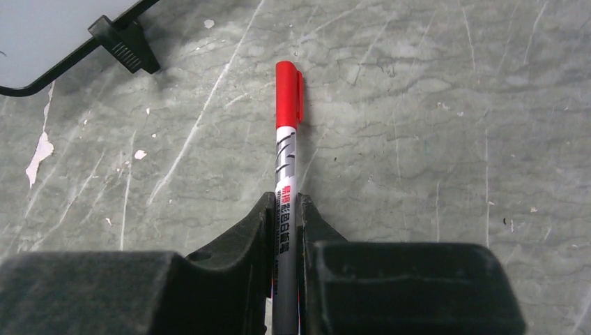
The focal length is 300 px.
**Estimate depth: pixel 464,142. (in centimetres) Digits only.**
15.2

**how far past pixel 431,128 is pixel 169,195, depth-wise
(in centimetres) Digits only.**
2.8

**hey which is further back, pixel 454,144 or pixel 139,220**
pixel 139,220

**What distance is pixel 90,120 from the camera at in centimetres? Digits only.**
20.4

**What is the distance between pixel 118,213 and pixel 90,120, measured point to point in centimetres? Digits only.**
6.8

